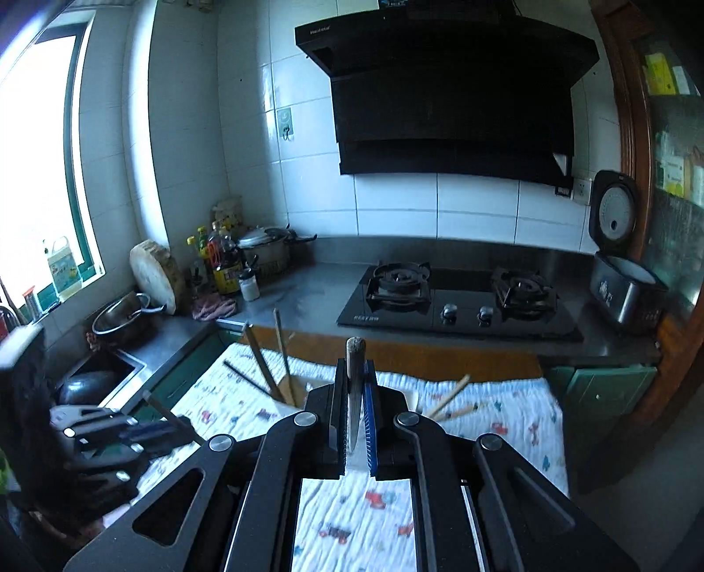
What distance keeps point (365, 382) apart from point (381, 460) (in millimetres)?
41

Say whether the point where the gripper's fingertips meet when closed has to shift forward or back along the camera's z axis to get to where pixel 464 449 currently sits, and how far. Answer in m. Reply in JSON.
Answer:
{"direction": "back", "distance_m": 0.061}

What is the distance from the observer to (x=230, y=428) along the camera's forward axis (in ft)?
1.473

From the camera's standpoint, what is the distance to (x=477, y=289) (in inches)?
34.49

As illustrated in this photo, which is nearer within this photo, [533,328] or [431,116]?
[533,328]

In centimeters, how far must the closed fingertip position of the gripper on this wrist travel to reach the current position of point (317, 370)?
48.3

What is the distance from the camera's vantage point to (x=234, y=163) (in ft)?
3.660

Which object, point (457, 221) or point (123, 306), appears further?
point (457, 221)

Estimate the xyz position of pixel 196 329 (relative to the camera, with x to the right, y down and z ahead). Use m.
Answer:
(-0.522, 0.102, 0.805)

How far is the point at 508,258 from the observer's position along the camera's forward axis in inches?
37.28

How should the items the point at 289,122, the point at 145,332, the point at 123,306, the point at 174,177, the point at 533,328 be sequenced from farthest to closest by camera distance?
1. the point at 289,122
2. the point at 174,177
3. the point at 145,332
4. the point at 123,306
5. the point at 533,328

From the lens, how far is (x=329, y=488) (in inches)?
13.39

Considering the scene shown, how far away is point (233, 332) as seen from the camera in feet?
2.777

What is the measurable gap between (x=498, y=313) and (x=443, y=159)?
0.558 m

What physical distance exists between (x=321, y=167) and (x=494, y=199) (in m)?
0.706

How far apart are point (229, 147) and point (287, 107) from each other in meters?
0.372

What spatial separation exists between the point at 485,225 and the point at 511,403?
0.742 m

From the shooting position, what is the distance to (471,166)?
80.4 centimetres

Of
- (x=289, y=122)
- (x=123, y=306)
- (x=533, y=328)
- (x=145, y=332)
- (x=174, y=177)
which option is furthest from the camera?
(x=289, y=122)

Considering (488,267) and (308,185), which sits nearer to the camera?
(488,267)

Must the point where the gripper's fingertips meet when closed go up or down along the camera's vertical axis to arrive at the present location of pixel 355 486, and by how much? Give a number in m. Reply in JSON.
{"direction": "down", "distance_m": 0.247}

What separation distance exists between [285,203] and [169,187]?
0.535m

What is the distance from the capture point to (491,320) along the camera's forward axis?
0.714 m

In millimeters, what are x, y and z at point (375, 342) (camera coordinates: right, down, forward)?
(62, 106, 669)

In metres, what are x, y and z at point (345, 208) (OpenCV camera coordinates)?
(-0.022, -0.380, 1.087)

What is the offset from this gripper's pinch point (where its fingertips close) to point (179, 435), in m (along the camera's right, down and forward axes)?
(-0.121, 0.059, 0.016)

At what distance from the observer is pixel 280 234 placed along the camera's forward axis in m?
1.035
